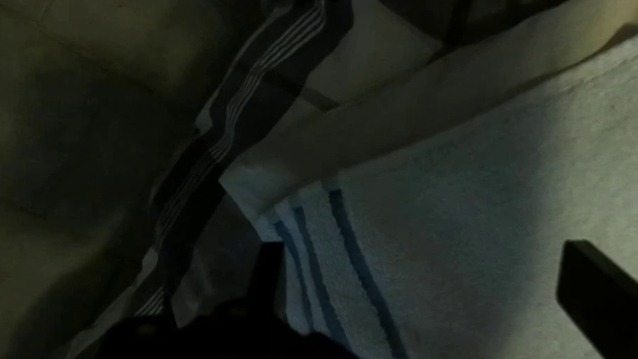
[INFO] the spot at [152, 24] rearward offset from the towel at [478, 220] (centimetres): 71.6
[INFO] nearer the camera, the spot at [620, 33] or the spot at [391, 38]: spot at [620, 33]
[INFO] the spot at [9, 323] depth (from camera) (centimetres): 104.5
